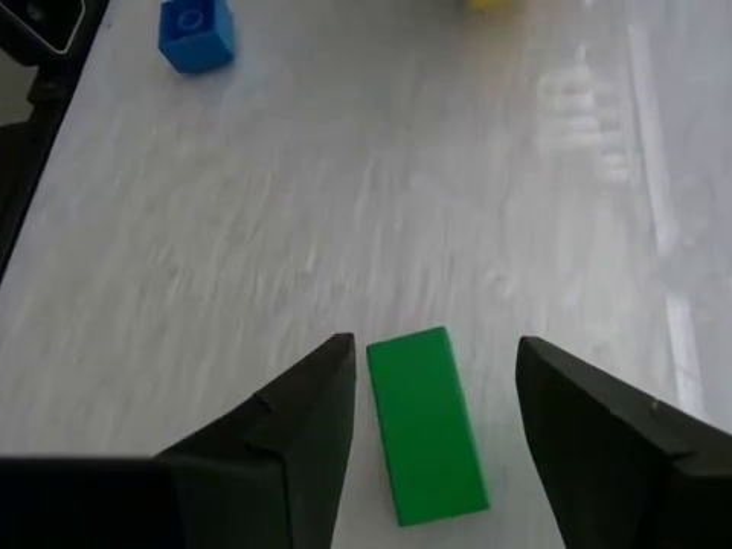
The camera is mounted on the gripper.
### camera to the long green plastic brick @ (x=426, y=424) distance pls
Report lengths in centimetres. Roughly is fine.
16 centimetres.

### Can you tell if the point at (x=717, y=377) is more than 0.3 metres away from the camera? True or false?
False.

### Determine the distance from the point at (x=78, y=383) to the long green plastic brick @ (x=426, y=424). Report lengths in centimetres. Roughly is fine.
16 centimetres.

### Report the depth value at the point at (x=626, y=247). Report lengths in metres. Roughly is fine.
0.18 metres.

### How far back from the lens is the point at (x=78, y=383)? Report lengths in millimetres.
222 millimetres.

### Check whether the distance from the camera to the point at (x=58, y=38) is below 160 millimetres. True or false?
False.

